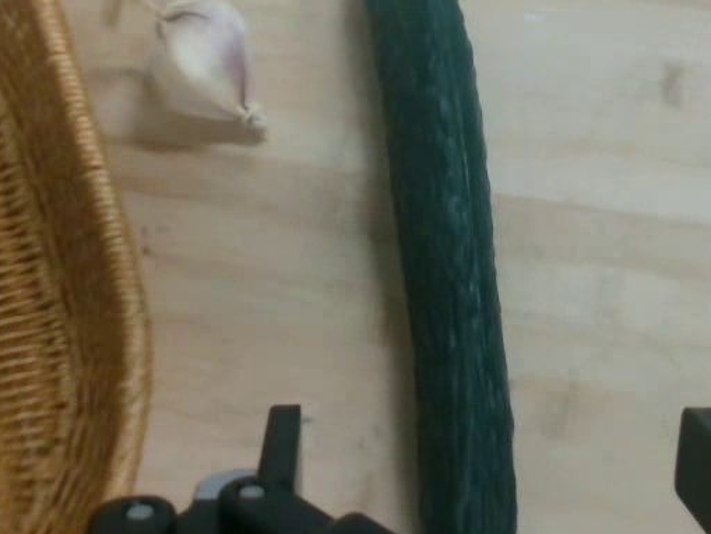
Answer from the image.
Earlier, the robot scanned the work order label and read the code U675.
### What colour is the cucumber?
The cucumber is dark green.

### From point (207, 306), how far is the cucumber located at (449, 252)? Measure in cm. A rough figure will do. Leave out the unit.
10

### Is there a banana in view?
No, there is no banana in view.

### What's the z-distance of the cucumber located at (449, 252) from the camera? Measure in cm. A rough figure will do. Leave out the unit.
32

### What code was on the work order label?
Code U675

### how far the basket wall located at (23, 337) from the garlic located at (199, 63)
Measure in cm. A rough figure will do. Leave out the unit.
13

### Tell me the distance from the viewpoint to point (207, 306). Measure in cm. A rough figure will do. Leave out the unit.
35

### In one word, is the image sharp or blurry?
Blurry

